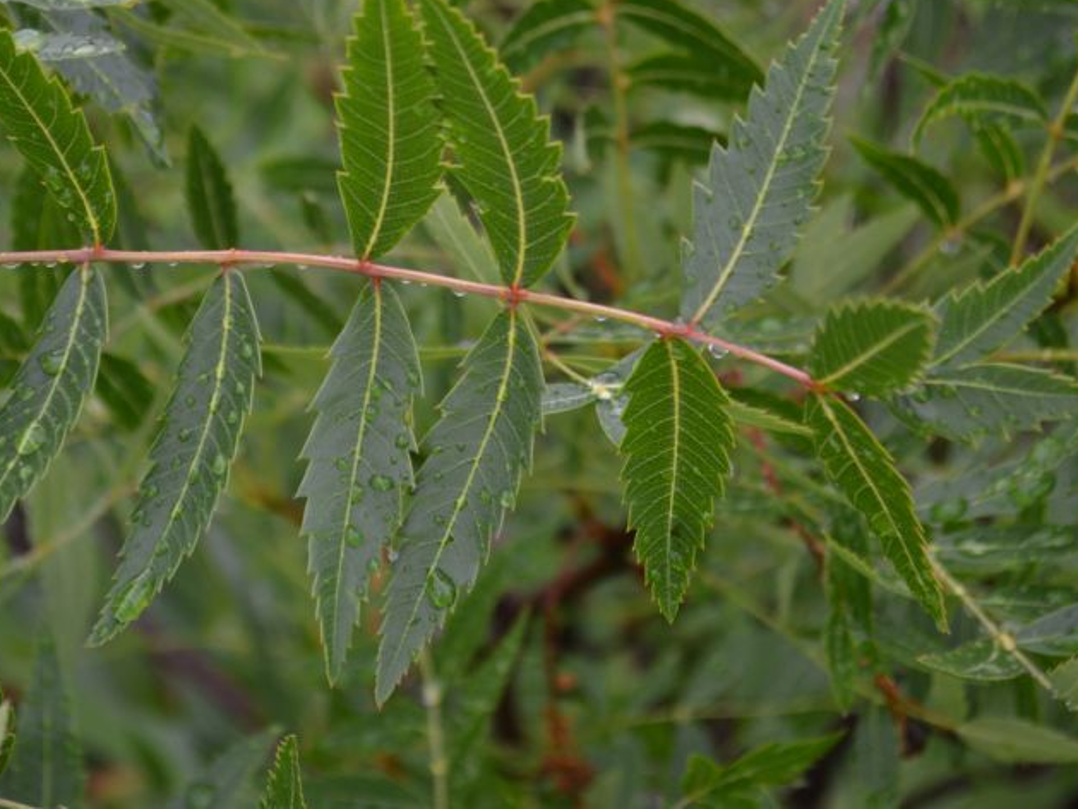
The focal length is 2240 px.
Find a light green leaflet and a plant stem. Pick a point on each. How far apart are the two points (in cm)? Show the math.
Light green leaflet: pixel (359, 460), depth ≈ 40.7 cm
Plant stem: pixel (343, 268), depth ≈ 42.0 cm
Difference across the image ≈ 3.5 cm
Depth difference = 42.0 − 40.7 = 1.3 cm
Total distance = √(difference across the image² + depth difference²) = √(3.5² + 1.3²) = 3.7 cm
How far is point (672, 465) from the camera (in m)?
0.401
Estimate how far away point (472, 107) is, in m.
0.402
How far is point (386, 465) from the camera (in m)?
0.407
